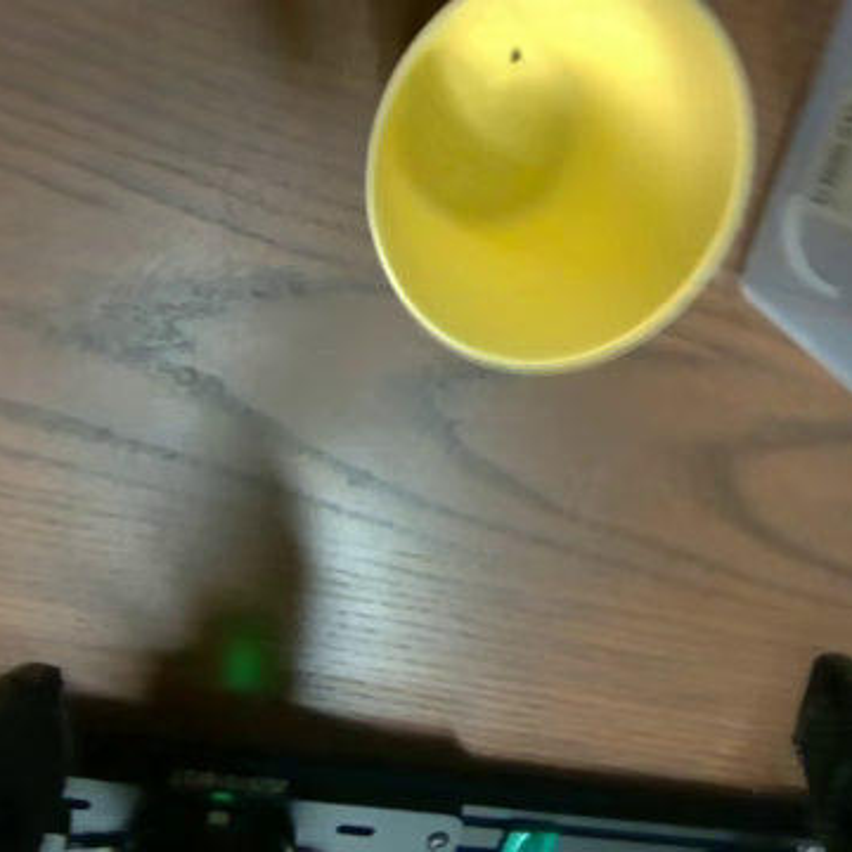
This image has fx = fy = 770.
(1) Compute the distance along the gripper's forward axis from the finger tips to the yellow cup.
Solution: about 15.4 cm
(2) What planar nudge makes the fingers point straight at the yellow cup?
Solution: 4.1 cm to the right / 4.2 cm up
